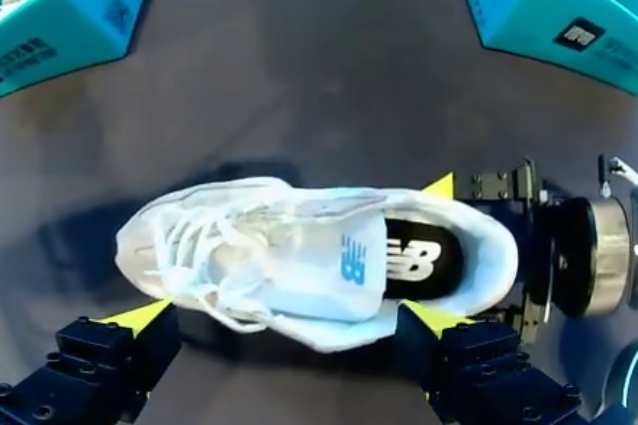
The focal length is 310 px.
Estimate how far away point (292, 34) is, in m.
0.284
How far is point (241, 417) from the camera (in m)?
0.240
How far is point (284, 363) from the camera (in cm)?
24.4
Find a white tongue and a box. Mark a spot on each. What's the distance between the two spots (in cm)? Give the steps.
White tongue: at (322, 270), depth ≈ 16.2 cm
Box: at (80, 31), depth ≈ 23.9 cm
Gap across the image ≈ 32.1 cm
Depth gap = 23.9 - 16.2 = 7.7 cm
Distance = √(gap across the image² + depth gap²) = √(32.1² + 7.7²) = 33.0 cm
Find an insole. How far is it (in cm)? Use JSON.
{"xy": [425, 251], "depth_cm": 20.6}
